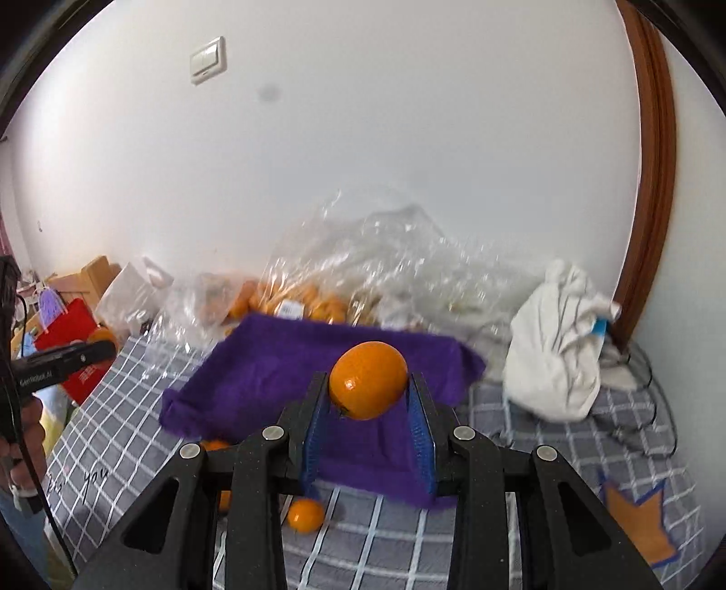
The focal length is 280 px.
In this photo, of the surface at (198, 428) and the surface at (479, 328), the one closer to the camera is the surface at (198, 428).
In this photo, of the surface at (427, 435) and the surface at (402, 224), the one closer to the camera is the surface at (427, 435).
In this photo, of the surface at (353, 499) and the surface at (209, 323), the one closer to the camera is the surface at (353, 499).
